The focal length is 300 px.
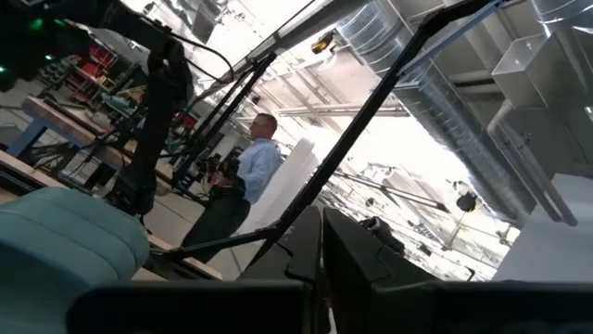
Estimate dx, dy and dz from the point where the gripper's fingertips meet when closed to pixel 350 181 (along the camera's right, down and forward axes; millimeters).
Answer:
(864, 178, 4940)

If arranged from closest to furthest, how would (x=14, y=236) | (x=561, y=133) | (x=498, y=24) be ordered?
(x=14, y=236) < (x=498, y=24) < (x=561, y=133)

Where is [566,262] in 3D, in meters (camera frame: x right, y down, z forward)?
(2.263, 0.780, 2.507)

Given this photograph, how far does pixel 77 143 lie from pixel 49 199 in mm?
1631

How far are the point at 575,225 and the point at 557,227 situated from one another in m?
0.147

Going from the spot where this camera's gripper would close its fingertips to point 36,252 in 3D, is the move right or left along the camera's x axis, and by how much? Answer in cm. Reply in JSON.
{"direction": "left", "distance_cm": 17.3}

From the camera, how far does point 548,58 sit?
173.6 cm

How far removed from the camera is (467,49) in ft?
8.115

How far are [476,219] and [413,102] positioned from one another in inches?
85.04

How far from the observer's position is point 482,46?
7.341ft

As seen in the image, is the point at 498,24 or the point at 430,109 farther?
the point at 430,109

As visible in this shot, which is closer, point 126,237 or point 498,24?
point 126,237

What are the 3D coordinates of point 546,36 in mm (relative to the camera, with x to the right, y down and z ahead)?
(1412, -757, 1692)

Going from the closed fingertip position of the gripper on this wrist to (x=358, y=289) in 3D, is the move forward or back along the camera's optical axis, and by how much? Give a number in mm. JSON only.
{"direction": "back", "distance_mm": 44}

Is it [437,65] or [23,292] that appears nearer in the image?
[23,292]

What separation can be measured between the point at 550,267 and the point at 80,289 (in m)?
3.442

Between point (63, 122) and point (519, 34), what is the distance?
2.883 m

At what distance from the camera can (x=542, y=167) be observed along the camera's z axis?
2639 mm

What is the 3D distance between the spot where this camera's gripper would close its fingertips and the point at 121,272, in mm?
181

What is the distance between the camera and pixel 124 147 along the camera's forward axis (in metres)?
1.768

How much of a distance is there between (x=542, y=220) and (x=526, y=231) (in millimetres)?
174

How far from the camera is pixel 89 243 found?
0.208 metres

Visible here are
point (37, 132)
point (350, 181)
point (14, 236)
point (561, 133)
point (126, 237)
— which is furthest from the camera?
point (350, 181)

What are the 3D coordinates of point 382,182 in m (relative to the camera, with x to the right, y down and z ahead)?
(1.333, 0.202, 4.788)

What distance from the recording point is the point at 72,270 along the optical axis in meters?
0.188

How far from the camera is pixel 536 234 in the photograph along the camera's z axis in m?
2.868

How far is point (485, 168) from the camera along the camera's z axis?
10.364 feet
